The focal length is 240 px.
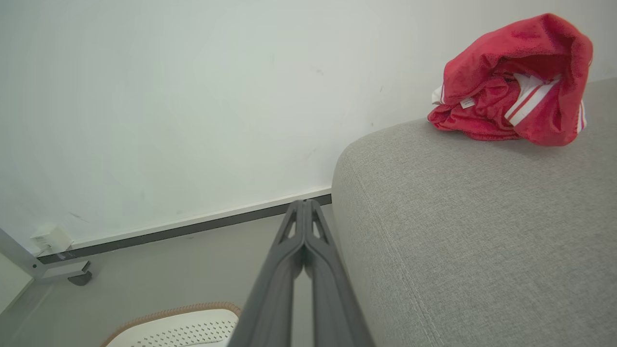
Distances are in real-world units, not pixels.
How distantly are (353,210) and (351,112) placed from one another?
1.325 feet

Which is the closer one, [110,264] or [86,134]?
[86,134]

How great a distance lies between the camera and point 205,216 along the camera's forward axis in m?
0.81

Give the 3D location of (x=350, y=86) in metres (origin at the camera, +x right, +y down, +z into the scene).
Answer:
(0.111, -0.232, 0.645)

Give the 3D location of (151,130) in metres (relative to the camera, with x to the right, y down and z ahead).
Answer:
(-0.440, -0.121, 0.654)

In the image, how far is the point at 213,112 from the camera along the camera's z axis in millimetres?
647

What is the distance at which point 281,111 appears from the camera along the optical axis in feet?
2.17

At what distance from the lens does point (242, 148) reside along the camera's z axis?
706 millimetres

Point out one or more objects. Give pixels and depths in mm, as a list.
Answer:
- clothing (511, 91): 274 mm
- grey seat (458, 217): 232 mm

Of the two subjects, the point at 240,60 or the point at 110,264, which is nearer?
the point at 240,60

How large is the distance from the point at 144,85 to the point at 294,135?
1.326 ft

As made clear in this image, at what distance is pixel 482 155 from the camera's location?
0.29m

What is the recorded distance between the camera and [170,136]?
26.30 inches

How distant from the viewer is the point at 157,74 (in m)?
0.59

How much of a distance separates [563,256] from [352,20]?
23.29 inches

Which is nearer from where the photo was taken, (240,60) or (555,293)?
(555,293)

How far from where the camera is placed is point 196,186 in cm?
75.5

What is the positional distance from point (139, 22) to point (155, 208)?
54.4cm
